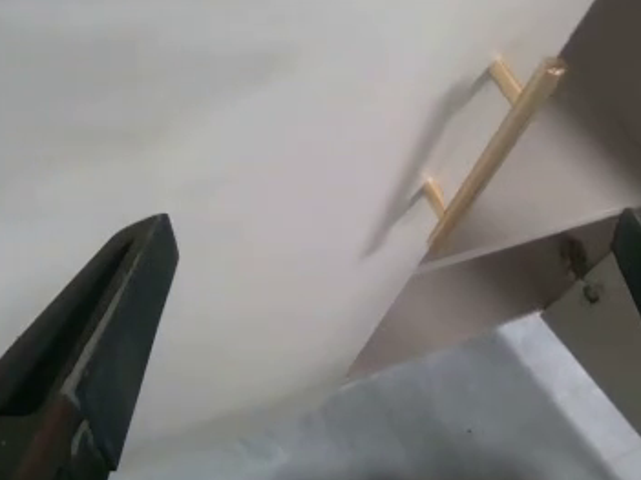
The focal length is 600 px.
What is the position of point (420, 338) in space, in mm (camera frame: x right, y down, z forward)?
(136, 133, 795)

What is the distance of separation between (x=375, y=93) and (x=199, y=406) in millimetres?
378

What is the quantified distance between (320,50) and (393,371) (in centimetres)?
72.6

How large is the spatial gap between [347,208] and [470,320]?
0.535 meters

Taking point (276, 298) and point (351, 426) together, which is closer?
point (276, 298)

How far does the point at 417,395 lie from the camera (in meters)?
0.884

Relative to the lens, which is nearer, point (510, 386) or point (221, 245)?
point (221, 245)

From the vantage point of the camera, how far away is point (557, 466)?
87.4cm

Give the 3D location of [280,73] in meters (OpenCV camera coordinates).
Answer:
(-0.015, -0.065, 0.233)

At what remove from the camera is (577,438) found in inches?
35.43

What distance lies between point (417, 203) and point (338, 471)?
1.818 feet

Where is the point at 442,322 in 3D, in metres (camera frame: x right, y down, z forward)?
(0.170, 0.114, 0.816)

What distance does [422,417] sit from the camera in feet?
2.852

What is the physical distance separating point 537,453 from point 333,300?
592 mm

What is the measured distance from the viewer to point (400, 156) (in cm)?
32.2

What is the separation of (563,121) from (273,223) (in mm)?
494

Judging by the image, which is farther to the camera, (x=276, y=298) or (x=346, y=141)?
(x=276, y=298)

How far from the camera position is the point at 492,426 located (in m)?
0.884

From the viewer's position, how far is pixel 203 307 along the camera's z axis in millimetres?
373

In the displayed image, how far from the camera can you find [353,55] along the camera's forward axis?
241 mm

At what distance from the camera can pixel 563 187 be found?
628mm

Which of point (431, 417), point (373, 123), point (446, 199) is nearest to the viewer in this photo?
point (373, 123)

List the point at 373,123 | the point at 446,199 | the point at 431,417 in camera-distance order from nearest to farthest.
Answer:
the point at 373,123
the point at 446,199
the point at 431,417
